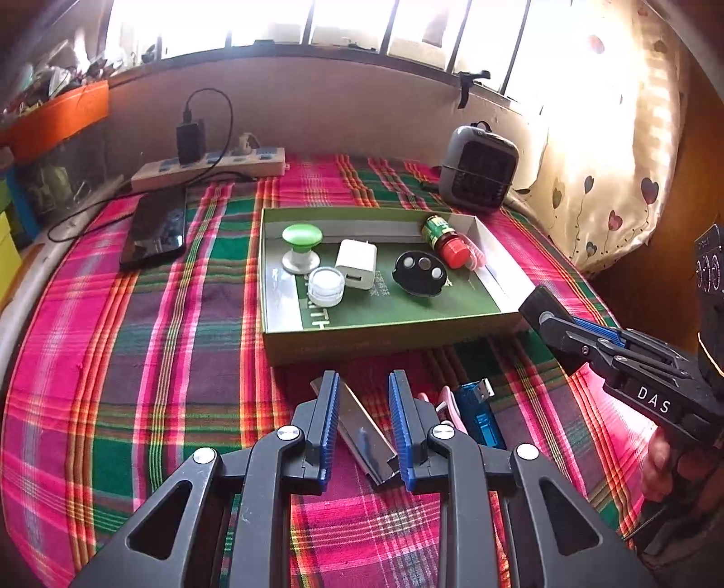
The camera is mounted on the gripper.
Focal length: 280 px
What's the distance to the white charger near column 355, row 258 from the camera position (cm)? 22.7 centimetres.
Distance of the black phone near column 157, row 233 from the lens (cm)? 22.7 centimetres.
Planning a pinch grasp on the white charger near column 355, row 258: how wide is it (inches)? 1.2 inches.
